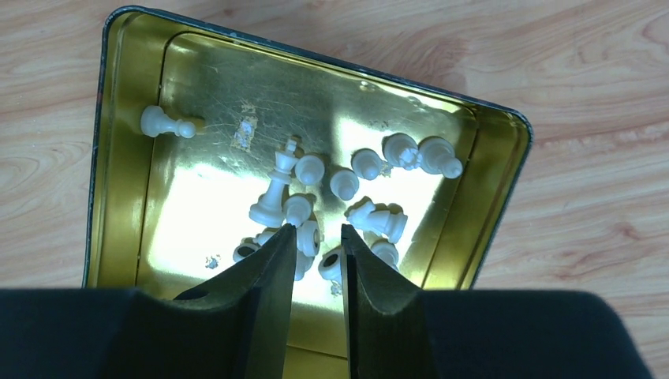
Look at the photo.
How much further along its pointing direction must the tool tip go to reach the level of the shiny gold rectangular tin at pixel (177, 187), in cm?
4.1 centimetres.

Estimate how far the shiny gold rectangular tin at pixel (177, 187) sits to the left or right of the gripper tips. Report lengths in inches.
Left: 3.2 inches.

